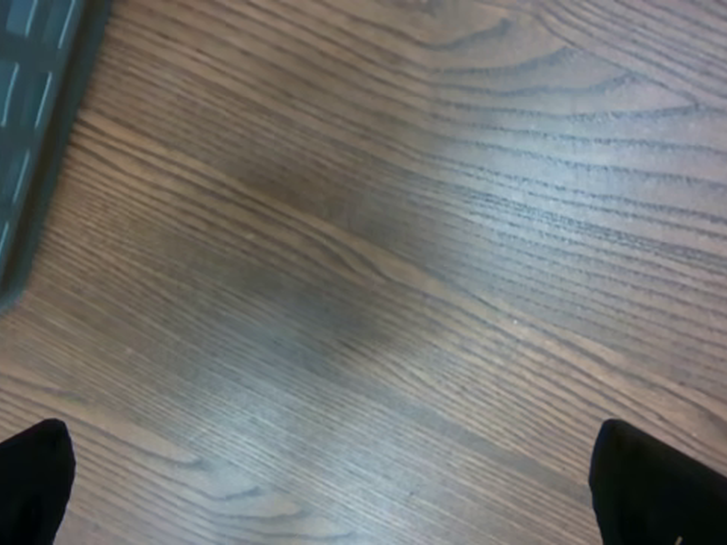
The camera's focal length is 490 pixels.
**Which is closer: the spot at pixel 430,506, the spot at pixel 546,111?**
the spot at pixel 546,111

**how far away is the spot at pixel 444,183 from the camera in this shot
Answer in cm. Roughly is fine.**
approx. 25 cm

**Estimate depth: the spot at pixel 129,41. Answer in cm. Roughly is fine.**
approx. 24 cm

